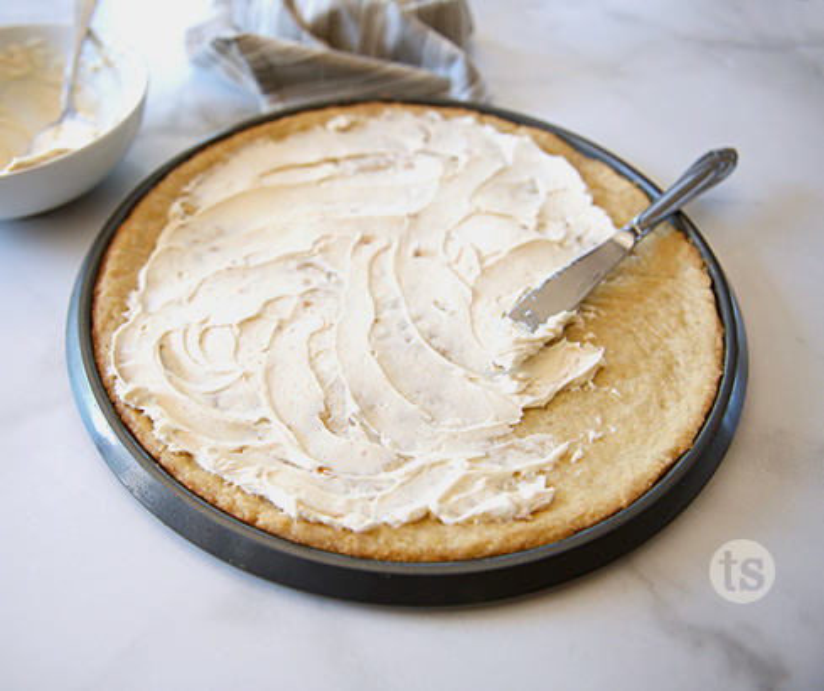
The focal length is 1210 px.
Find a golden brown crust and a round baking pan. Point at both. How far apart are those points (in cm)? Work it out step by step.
Golden brown crust: pixel (619, 396), depth ≈ 59.4 cm
Round baking pan: pixel (391, 572), depth ≈ 52.4 cm
Difference across the image ≈ 13.3 cm
Depth difference = 59.4 - 52.4 = 7.0 cm
Total distance = sqrt(difference across the image^2 + depth difference^2) = sqrt(13.3^2 + 7.0^2) = 15.0 cm
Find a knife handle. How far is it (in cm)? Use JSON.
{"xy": [686, 189], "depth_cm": 67.6}
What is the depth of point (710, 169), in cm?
69.0
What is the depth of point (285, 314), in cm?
62.1
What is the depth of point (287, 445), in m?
0.563
